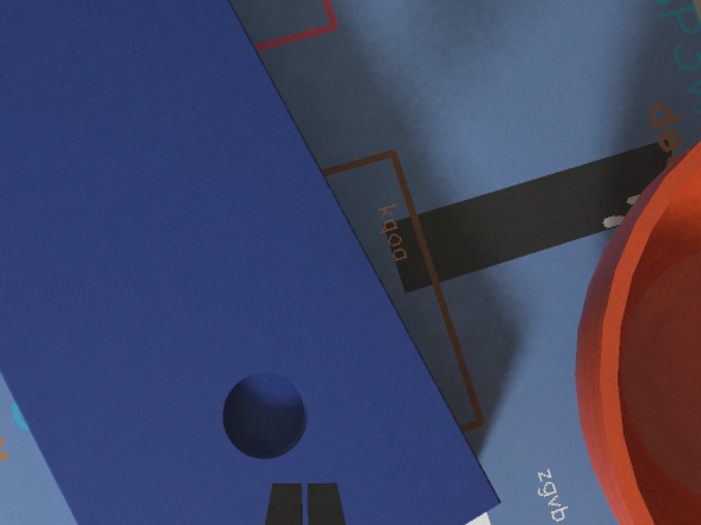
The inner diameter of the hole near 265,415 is 1.6 centimetres.
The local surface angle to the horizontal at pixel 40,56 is 0°.
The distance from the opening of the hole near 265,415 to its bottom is 0.6 centimetres.
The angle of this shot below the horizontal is 78°.
